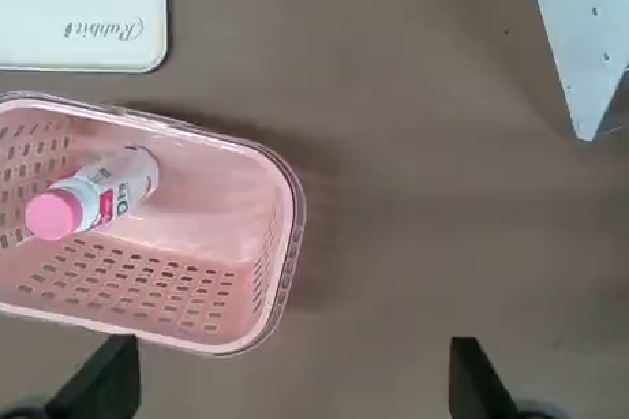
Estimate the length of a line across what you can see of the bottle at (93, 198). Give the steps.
True span ≈ 5.4 cm
Opposite edges: (78, 169), (107, 223)
Span in the image = √((107 − 78)² + (223 − 169)²) = 61 px
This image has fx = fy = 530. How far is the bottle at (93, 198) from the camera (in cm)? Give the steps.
Depth = focal length × true span / span in the image = 530 × 5.4 / 61 = 46.9 cm
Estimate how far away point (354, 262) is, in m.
0.645
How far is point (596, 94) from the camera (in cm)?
55.0
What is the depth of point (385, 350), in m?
0.666
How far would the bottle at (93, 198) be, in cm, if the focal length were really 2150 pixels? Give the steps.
Depth = focal length × true span / span in the image = 2150 × 5.4 / 61 = 190.3 cm
